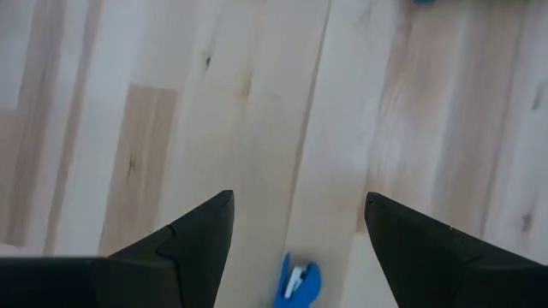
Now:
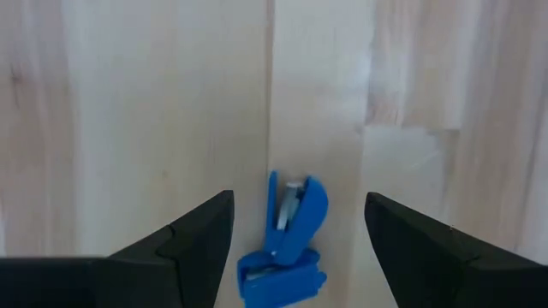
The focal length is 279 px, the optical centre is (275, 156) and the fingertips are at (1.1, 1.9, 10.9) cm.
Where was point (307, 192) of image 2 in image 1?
[308, 275]
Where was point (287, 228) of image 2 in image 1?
[291, 297]
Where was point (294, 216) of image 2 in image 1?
[297, 289]
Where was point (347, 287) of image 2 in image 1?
out of view
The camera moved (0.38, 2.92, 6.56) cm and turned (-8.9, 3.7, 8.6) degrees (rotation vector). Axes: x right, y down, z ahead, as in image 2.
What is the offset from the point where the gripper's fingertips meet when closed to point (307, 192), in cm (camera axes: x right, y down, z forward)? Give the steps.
Match in image 1: (308, 275)
Lens distortion: small
With the camera's turn undone = (308, 275) rotated by (8.9, -3.7, -8.6) degrees = (302, 222)
Parallax in y = 222 − 192 = 30 px
Pixels from centre = 222 − 156 = 66 px
Depth = (focal length × move down − pixels from centre × move ahead) / parallax = (279 × 2.92 − 66 × 6.56) / 30 = (814.68 − 432.96) / 30 = 381.72 / 30 = 12.7 cm
Right of the camera = (x − centre x) × depth / focal length = (307 − 275) × 12.7 / 279 = 1.5 cm
Down from the camera = (y − centre y) × depth / focal length = (192 − 156) × 12.7 / 279 = 1.6 cm
From the fingertips = (right, down, depth) − fingertips = (1.5, 1.6, 12.7) − (1.1, 1.9, 10.9) = (0.4, -0.3, 1.8) cm
Between the fingers? no
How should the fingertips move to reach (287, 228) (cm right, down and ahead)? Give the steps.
Match in image 1: (291, 297)
Lens distortion: small, but there's too little parallax to triangulate reliably
Estimated depth ≈ 12.2 cm
Right of the camera = (x − centre x) × depth / focal length = (287 − 275) × 12.2 / 279 = 0.5 cm
Down from the camera = (y − centre y) × depth / focal length = (228 − 156) × 12.2 / 279 = 3.1 cm
From the fingertips = (right, down, depth) − fingertips = (0.5, 3.1, 12.2) − (1.1, 1.9, 10.9) = (-0.6, 1.2, 1.3) cm
Between the fingers? maybe
